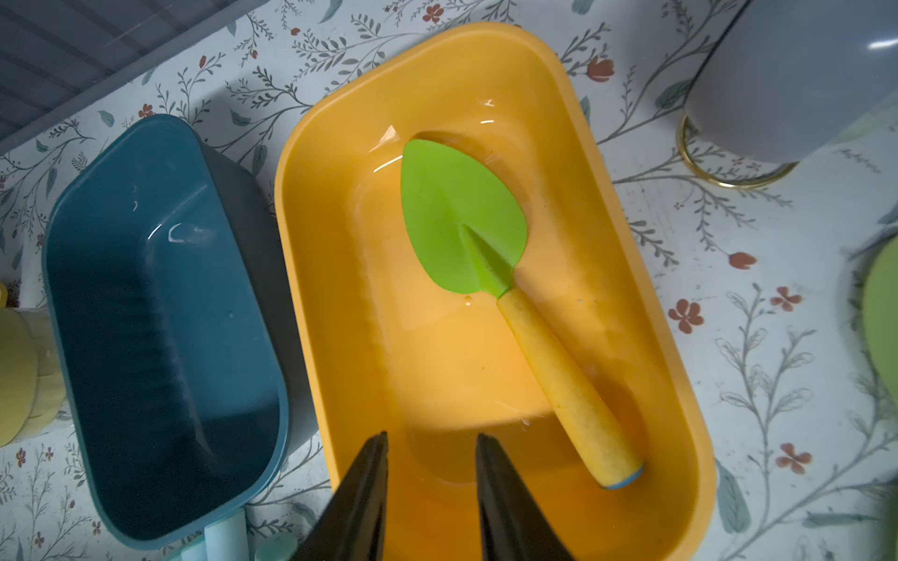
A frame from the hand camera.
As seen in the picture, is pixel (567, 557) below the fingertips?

Yes

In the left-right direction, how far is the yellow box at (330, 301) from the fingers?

66 mm left

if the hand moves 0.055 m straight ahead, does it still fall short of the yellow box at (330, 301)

Yes

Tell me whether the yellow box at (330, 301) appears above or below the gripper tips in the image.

Above

